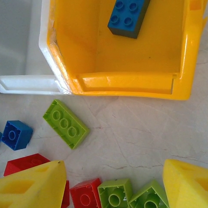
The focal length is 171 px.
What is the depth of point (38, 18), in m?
0.26
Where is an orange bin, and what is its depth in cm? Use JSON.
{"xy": [126, 83], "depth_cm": 16.1}
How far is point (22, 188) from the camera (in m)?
0.07
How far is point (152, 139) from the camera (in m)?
0.19
